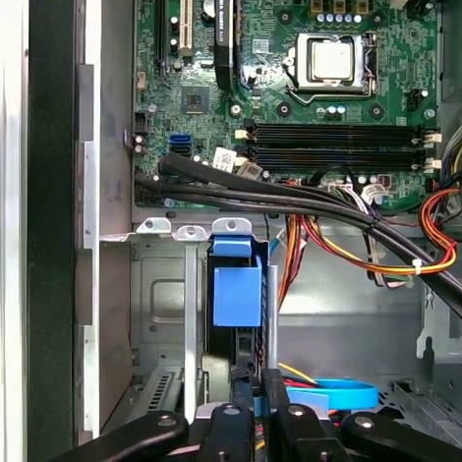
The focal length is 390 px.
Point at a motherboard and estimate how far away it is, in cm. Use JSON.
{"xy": [268, 86], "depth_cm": 31.0}
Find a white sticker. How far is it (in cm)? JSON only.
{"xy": [225, 156], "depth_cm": 24.0}
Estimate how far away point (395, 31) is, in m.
0.312
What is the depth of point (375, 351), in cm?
33.0
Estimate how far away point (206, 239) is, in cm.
17.1
